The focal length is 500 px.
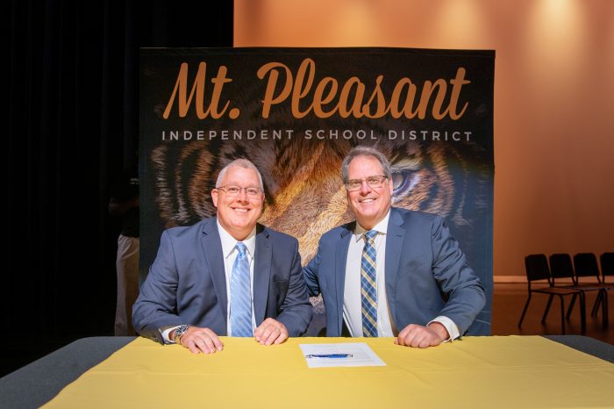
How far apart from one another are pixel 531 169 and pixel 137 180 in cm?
652

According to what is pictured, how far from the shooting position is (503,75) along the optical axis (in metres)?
8.25

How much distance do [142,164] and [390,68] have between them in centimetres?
138

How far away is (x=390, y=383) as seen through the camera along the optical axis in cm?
136

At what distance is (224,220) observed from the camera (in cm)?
248

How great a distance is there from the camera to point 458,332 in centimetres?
194

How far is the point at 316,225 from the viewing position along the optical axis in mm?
2611

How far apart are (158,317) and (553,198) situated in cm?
775

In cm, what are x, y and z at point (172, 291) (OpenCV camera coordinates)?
(-65, 42, 241)

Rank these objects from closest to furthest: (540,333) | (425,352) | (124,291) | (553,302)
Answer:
(425,352), (124,291), (540,333), (553,302)

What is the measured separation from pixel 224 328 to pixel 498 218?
6.89m

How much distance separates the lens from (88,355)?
173 centimetres

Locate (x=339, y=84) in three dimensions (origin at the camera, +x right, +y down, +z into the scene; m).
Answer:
(0.17, -0.62, 2.60)

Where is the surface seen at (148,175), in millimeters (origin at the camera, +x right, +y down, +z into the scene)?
(-823, -148, 2605)

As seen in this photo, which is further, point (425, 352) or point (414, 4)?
point (414, 4)

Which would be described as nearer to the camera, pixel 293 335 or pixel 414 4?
pixel 293 335

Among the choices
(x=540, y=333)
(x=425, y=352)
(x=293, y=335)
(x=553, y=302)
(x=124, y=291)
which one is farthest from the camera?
(x=553, y=302)

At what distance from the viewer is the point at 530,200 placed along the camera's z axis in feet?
27.2

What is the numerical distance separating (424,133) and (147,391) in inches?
73.1

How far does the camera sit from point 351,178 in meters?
2.52

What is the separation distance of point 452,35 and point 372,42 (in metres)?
1.31

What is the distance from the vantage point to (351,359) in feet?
5.23

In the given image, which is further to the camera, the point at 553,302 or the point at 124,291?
the point at 553,302
